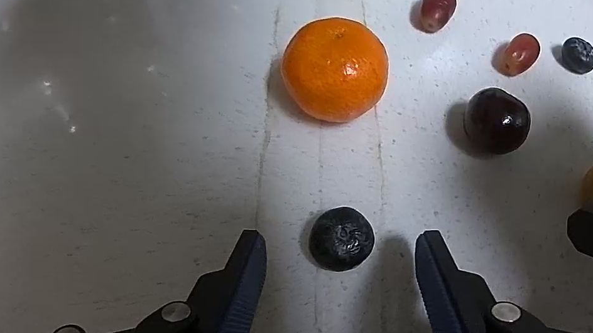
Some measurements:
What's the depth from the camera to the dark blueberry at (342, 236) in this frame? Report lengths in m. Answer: 0.127 m
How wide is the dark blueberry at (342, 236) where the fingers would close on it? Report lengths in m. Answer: 0.023 m
